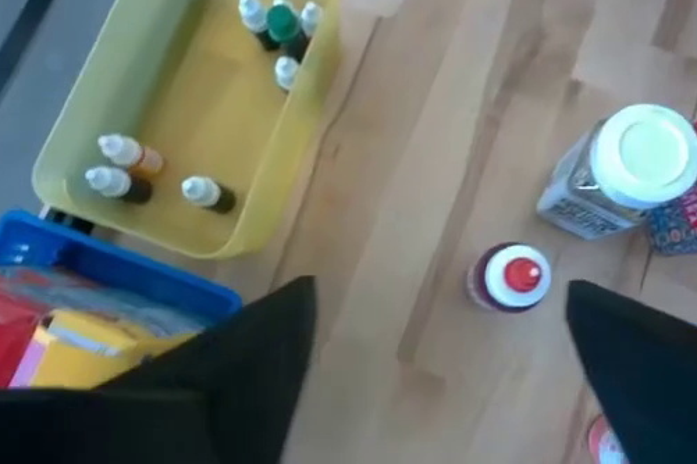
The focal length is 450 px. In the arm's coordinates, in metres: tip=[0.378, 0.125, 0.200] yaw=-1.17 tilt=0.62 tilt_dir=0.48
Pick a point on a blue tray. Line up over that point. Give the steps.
Blue tray: at (31, 242)
Going straight down, the gripper lands at: (435, 325)
Error right in the picture ≈ -0.238 m
Error up in the picture ≈ 0.046 m
Picture right, in the arm's axes = (cos(yaw), sin(yaw)) = (cos(-1.17), sin(-1.17)) = (0.390, -0.921)
Picture up, in the arm's axes = (-sin(yaw), cos(yaw)) = (0.921, 0.390)
Move = error right × picture right + error up × picture up = -0.238 × (0.390, -0.921) + 0.046 × (0.921, 0.390) = (-0.050, 0.237) m
Target = tip + move = (0.378, 0.125) + (-0.050, 0.237) = (0.328, 0.362) m
Length of the move = √((-0.050)² + 0.237²) = 0.242 m
Already lined up (within 0.02 m)? 0.242 ≥ 0.02, so no
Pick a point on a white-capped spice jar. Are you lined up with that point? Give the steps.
White-capped spice jar: at (511, 274)
Going straight down, the gripper lands at: (435, 325)
Error right in the picture ≈ 0.032 m
Error up in the picture ≈ 0.018 m
Picture right, in the arm's axes = (cos(yaw), sin(yaw)) = (cos(-1.17), sin(-1.17)) = (0.390, -0.921)
Picture up, in the arm's axes = (-sin(yaw), cos(yaw)) = (0.921, 0.390)
Move = error right × picture right + error up × picture up = 0.032 × (0.390, -0.921) + 0.018 × (0.921, 0.390) = (0.029, -0.022) m
Target = tip + move = (0.378, 0.125) + (0.029, -0.022) = (0.407, 0.103) m
Length of the move = √(0.029² + (-0.022)²) = 0.036 m
Lined up (within 0.02 m)? 0.036 ≥ 0.02, so no
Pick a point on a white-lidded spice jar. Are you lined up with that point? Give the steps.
White-lidded spice jar: at (630, 166)
Going straight down, the gripper lands at: (435, 325)
Error right in the picture ≈ 0.084 m
Error up in the picture ≈ 0.062 m
Picture right, in the arm's axes = (cos(yaw), sin(yaw)) = (cos(-1.17), sin(-1.17)) = (0.390, -0.921)
Picture up, in the arm's axes = (-sin(yaw), cos(yaw)) = (0.921, 0.390)
Move = error right × picture right + error up × picture up = 0.084 × (0.390, -0.921) + 0.062 × (0.921, 0.390) = (0.090, -0.053) m
Target = tip + move = (0.378, 0.125) + (0.090, -0.053) = (0.468, 0.072) m
Length of the move = √(0.090² + (-0.053)²) = 0.104 m
Lined up (within 0.02 m)? 0.104 ≥ 0.02, so no
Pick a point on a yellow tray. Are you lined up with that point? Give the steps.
Yellow tray: at (177, 88)
Going straight down, the gripper lands at: (435, 325)
Error right in the picture ≈ -0.185 m
Error up in the picture ≈ 0.168 m
Picture right, in the arm's axes = (cos(yaw), sin(yaw)) = (cos(-1.17), sin(-1.17)) = (0.390, -0.921)
Picture up, in the arm's axes = (-sin(yaw), cos(yaw)) = (0.921, 0.390)
Move = error right × picture right + error up × picture up = -0.185 × (0.390, -0.921) + 0.168 × (0.921, 0.390) = (0.083, 0.236) m
Target = tip + move = (0.378, 0.125) + (0.083, 0.236) = (0.461, 0.361) m
Length of the move = √(0.083² + 0.236²) = 0.250 m
Lined up (within 0.02 m)? 0.250 ≥ 0.02, so no
